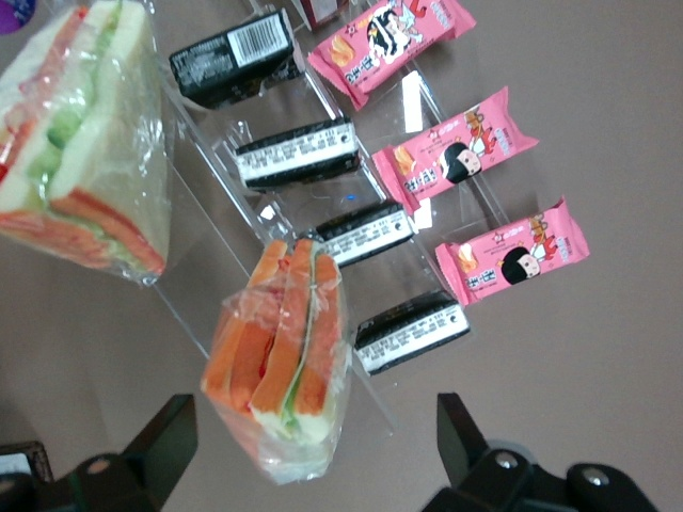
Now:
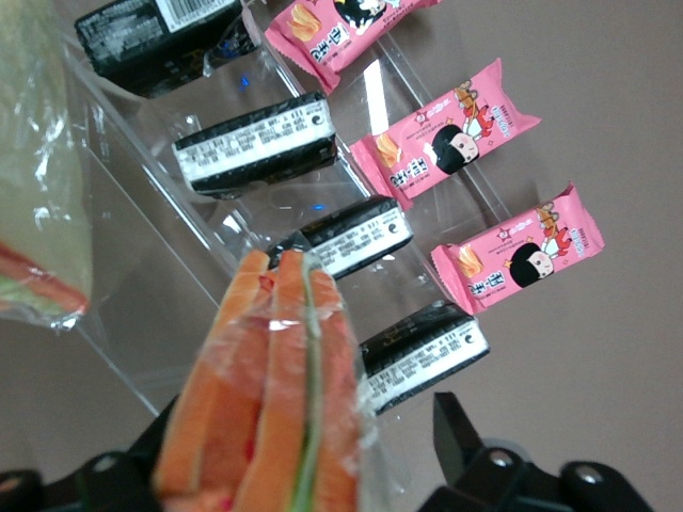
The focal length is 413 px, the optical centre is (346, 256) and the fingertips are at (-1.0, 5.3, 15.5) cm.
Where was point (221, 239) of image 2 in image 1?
[262, 222]
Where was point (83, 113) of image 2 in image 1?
[172, 125]
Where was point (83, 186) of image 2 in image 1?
[166, 179]
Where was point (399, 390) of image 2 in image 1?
[394, 355]
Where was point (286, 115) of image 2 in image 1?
[321, 133]
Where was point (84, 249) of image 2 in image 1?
[166, 226]
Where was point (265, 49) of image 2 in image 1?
[308, 73]
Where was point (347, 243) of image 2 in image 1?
[361, 236]
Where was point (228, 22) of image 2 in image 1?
[282, 59]
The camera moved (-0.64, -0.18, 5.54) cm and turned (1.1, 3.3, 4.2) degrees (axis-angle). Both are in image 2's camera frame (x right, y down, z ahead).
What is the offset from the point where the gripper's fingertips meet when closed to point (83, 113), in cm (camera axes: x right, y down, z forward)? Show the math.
Same point in image 1: (172, 125)
Lens distortion: small
With the camera's turn undone = (172, 125) rotated by (-1.1, -3.3, -4.2) degrees = (135, 144)
Disparity in x = 135 - 83 = 52 px
Pixels from centre = 135 - 346 = -211 px
Depth = (focal length * move right - pixels from centre * move ahead) / disparity = (413 * (-0.64) - (-211) * 5.54) / 52 = (-264.32 - (-1168.94)) / 52 = 904.62 / 52 = 17.4 cm
Right of the camera = (x - centre x) * depth / focal length = (83 - 346) * 17.4 / 413 = -11.1 cm
Down from the camera = (y - centre y) * depth / focal length = (113 - 256) * 17.4 / 413 = -6.0 cm
Offset = (right, down, depth) - fingertips = (-11.1, -6.0, 17.4) - (-1.0, 5.3, 15.5) = (-10.1, -11.3, 1.9) cm
Between the fingers? no
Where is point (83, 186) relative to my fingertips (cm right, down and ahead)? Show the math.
Same point in image 1: (166, 179)
Lens distortion: small
With the camera's turn undone = (166, 179) rotated by (-1.1, -3.3, -4.2) degrees = (133, 200)
Disparity in x = 133 - 83 = 50 px
Pixels from centre = 133 - 346 = -213 px
Depth = (focal length * move right - pixels from centre * move ahead) / disparity = (413 * (-0.64) - (-213) * 5.54) / 50 = (-264.32 - (-1180.02)) / 50 = 915.7 / 50 = 18.3 cm
Right of the camera ~ -11.8 cm
Down from the camera ~ -3.2 cm
Offset = (right, down, depth) - fingertips = (-11.8, -3.2, 18.3) - (-1.0, 5.3, 15.5) = (-10.8, -8.5, 2.8) cm
Between the fingers? no
